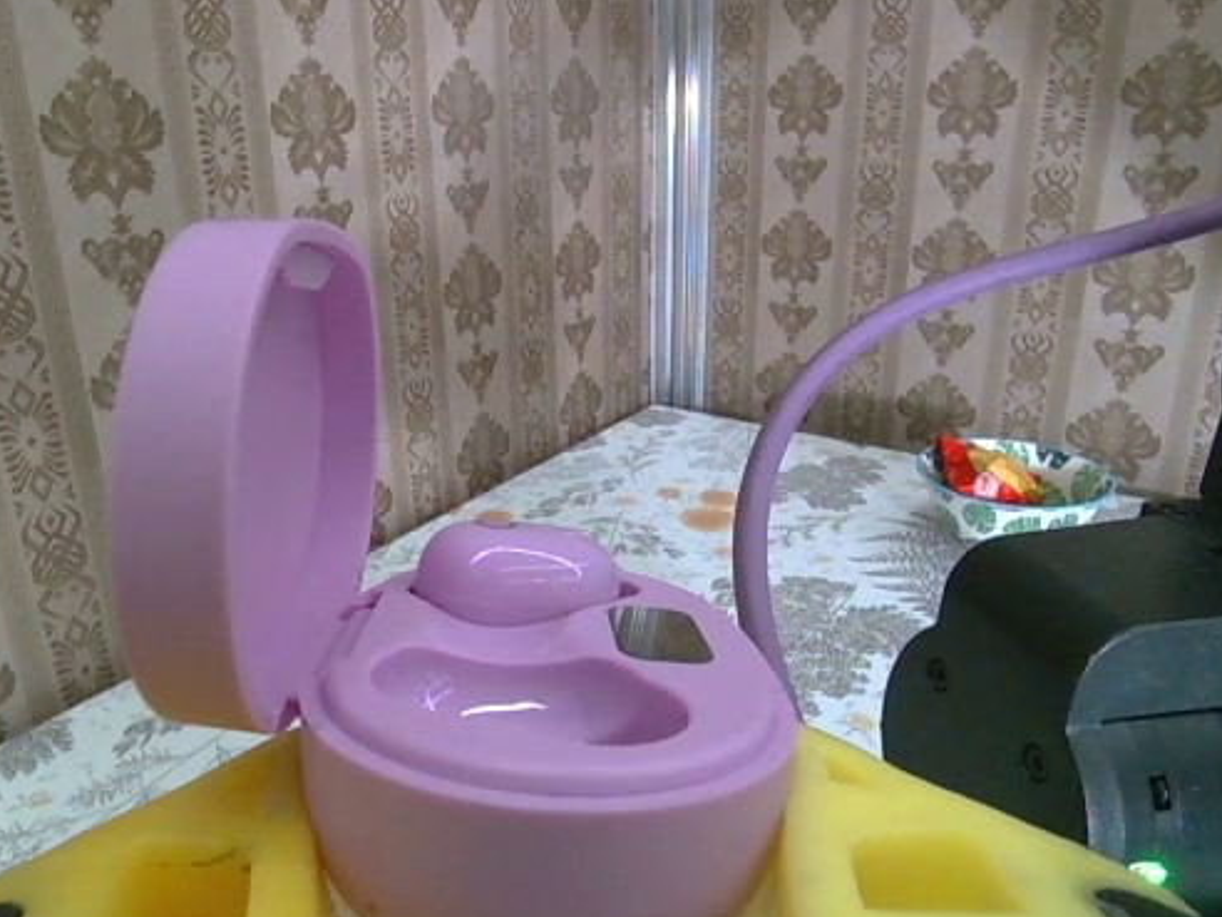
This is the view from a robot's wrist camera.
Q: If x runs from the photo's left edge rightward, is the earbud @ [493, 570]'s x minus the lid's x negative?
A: no
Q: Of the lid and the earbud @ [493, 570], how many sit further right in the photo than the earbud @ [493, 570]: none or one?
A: none
